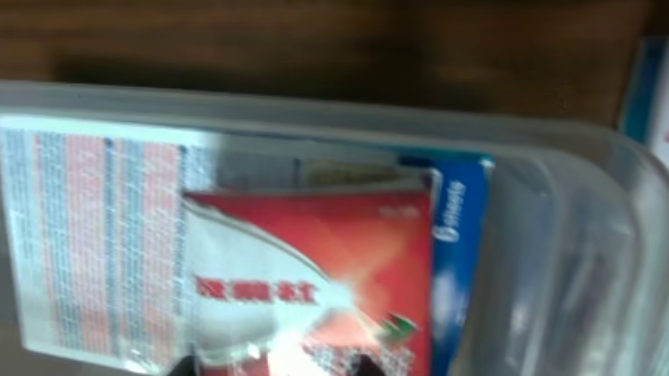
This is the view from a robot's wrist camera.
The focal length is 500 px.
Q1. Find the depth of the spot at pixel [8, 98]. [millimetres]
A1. About 198mm.

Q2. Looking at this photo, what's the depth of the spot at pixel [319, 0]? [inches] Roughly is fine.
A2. About 7in.

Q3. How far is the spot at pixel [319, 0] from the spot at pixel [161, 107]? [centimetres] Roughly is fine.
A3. About 7cm.

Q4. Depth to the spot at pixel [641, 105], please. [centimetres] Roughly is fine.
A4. About 16cm.

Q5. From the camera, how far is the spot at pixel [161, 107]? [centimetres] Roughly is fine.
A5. About 18cm.

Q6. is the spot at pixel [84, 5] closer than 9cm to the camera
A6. No.

